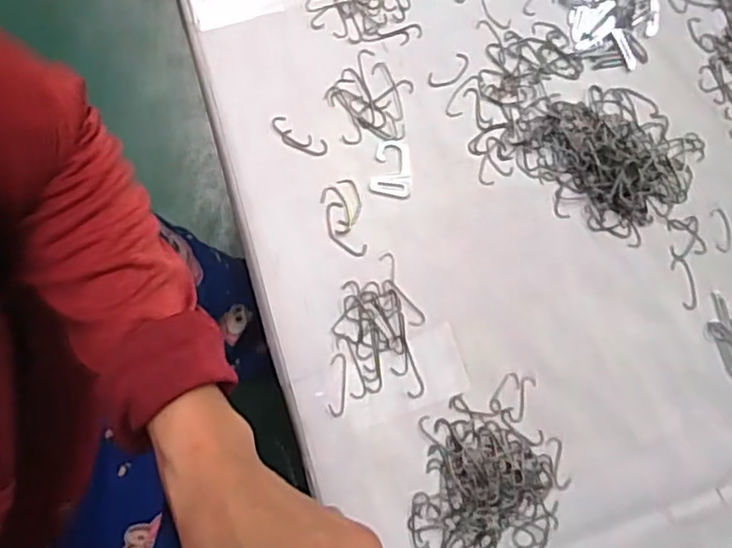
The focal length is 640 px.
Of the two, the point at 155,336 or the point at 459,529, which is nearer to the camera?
the point at 155,336

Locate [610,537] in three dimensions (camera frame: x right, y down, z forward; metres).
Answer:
(0.160, 0.169, 0.471)

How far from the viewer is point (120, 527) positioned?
0.509 metres

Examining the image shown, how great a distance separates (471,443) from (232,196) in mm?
237

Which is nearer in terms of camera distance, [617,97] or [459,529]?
[459,529]

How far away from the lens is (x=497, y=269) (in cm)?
48.1

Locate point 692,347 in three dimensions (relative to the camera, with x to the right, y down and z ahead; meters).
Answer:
(0.234, 0.048, 0.493)

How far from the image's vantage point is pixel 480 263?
479mm

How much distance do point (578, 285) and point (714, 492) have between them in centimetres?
15.9

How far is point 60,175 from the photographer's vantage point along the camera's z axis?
0.311 metres

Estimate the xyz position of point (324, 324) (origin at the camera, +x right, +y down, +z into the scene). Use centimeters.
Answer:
(-3.0, 3.2, 45.5)

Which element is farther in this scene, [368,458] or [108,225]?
[368,458]

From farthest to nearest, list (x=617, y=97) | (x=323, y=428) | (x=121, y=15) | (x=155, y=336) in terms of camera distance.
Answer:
(x=121, y=15) > (x=617, y=97) > (x=323, y=428) > (x=155, y=336)

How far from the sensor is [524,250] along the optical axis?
486mm

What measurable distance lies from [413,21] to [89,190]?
0.967 ft

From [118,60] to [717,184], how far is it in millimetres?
1099

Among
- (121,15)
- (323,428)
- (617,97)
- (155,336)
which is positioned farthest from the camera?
(121,15)

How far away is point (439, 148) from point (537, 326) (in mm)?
147

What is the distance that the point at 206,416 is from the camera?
0.298 meters

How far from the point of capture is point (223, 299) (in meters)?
0.626

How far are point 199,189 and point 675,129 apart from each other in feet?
2.994

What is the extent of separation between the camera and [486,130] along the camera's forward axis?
48.5cm

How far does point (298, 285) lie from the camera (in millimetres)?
455
